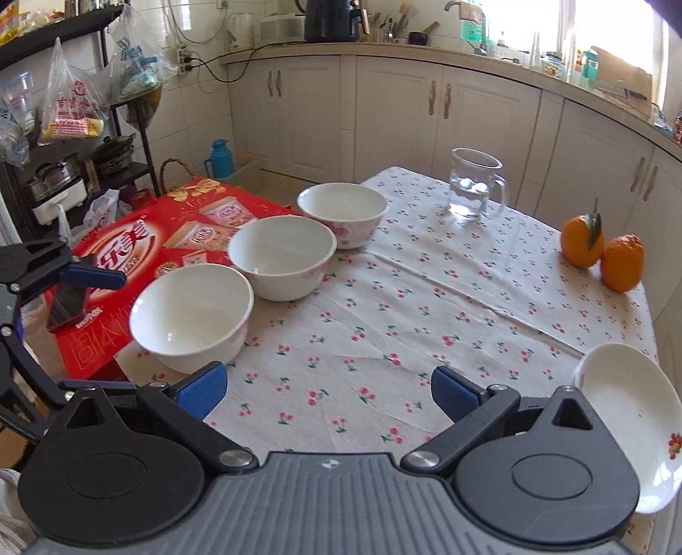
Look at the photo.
Operator: Guess how far the cherry-print cloth at (426, 308) is from the lens. Answer in mm. Just the number.
Robot: 327
Operator: Tell me if point (95, 409) is beyond 40 mm from the camera. Yes or no?
Robot: Yes.
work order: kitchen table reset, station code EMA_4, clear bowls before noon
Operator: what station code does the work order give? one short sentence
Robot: the station code is EMA_4.
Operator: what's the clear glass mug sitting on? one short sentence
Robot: it's sitting on the table covered with a patterned cloth.
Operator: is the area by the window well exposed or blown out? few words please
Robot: blown out, very bright
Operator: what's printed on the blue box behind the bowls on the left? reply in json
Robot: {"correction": "the box behind the bowls is red, not blue", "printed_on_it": "white lettering in an oval logo and pictures of packaged products"}
Operator: What's the 3D distance point (302, 77) to the cherry-print cloth at (426, 308), in mm? Just the number.
Robot: 1412
